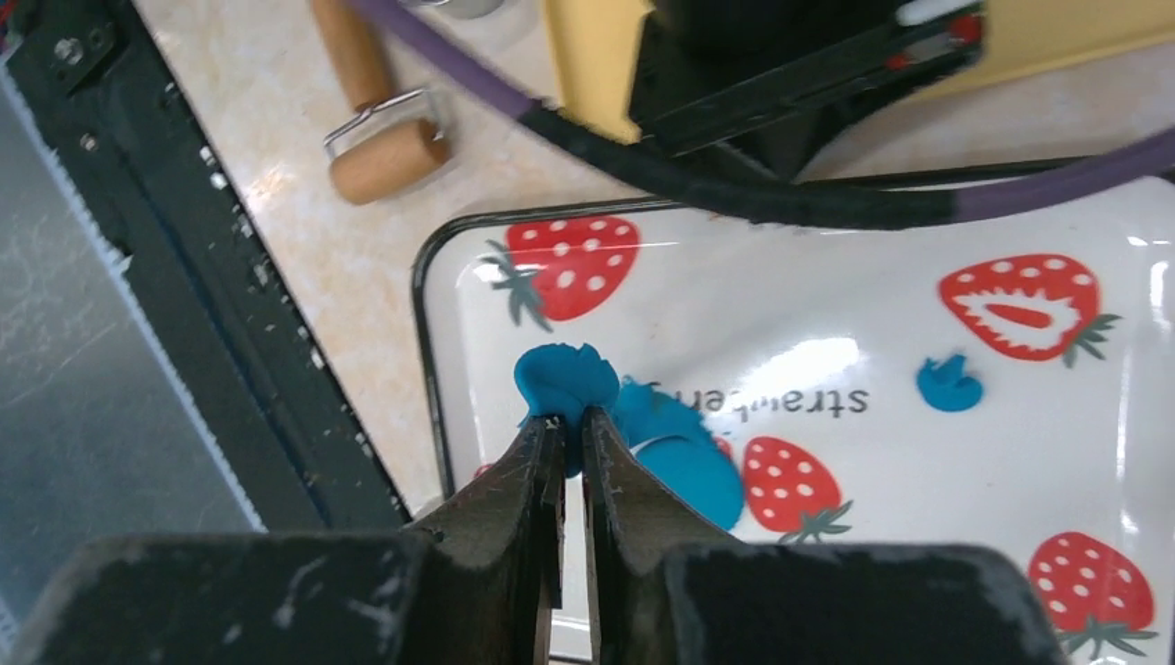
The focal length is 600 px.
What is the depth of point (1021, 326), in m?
0.255
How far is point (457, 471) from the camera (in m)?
0.365
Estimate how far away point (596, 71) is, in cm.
28.5
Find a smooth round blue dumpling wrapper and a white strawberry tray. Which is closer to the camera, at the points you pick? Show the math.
Smooth round blue dumpling wrapper: at (687, 464), depth ≈ 31.4 cm
White strawberry tray: at (801, 329), depth ≈ 28.4 cm
Compare the depths: 28.4 < 31.4
Closer to the camera: white strawberry tray
